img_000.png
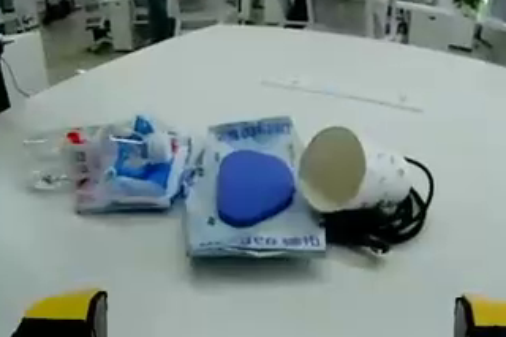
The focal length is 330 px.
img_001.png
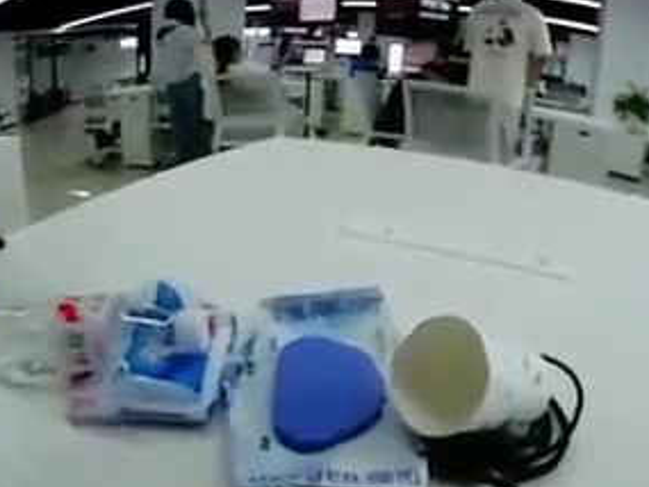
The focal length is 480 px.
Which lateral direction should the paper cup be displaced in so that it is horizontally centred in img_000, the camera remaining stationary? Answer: left
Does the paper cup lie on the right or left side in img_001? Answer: right
